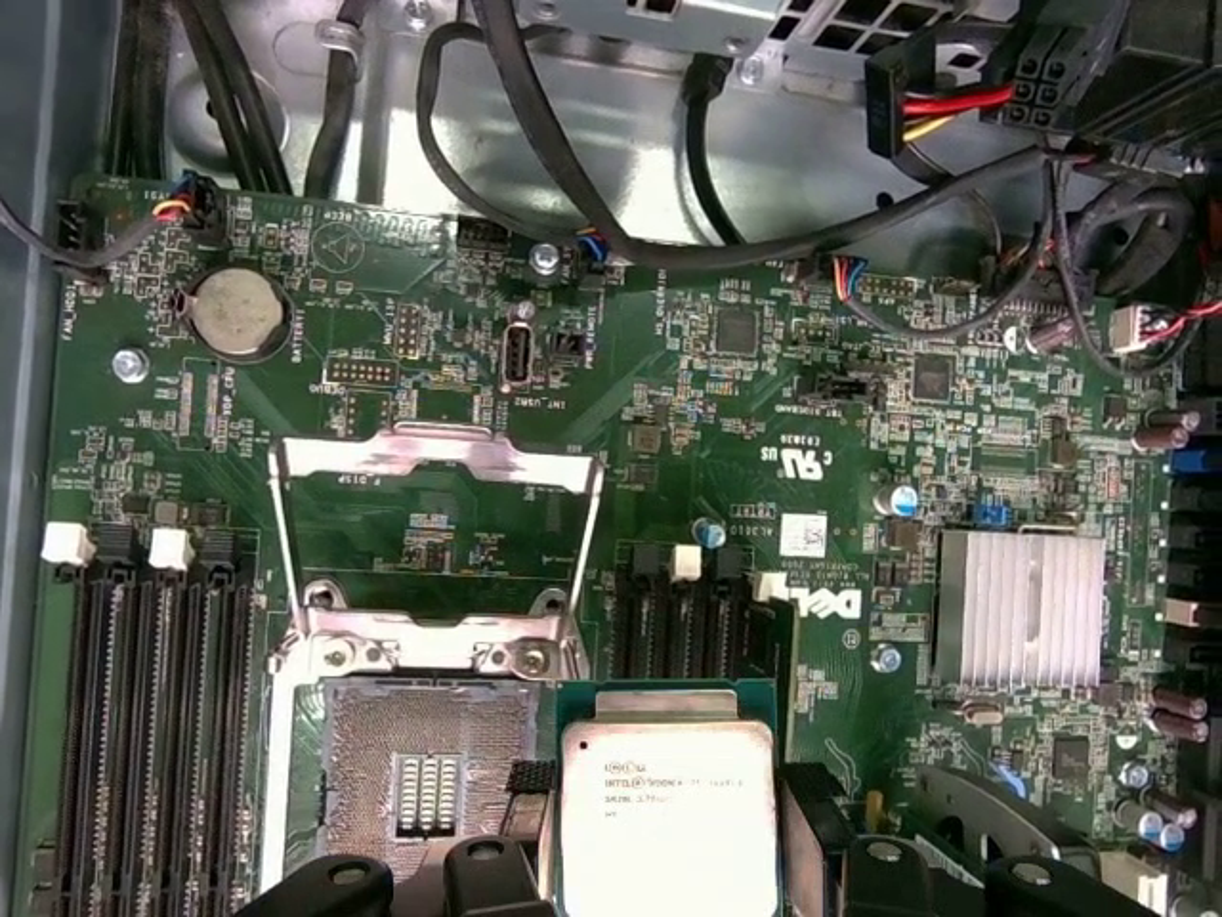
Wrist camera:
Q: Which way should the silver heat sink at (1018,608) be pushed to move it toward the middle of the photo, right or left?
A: left
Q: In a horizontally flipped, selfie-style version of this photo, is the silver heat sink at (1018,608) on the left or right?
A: left
